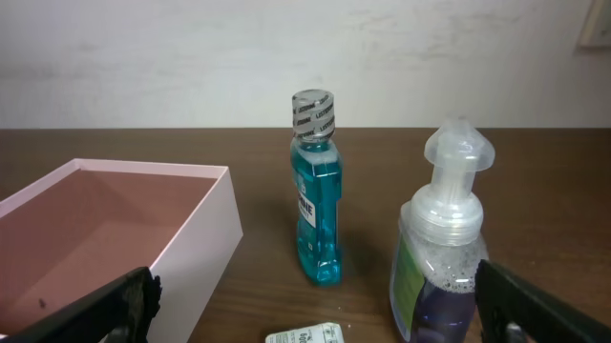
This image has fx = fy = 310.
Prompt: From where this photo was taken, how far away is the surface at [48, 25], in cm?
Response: around 60.0 cm

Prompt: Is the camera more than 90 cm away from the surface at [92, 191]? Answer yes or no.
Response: no

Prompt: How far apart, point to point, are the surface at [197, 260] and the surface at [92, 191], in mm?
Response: around 199 mm

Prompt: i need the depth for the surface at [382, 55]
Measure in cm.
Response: around 54.5 cm

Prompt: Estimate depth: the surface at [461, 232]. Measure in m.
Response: around 0.174 m

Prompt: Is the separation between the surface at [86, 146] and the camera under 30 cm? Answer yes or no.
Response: no

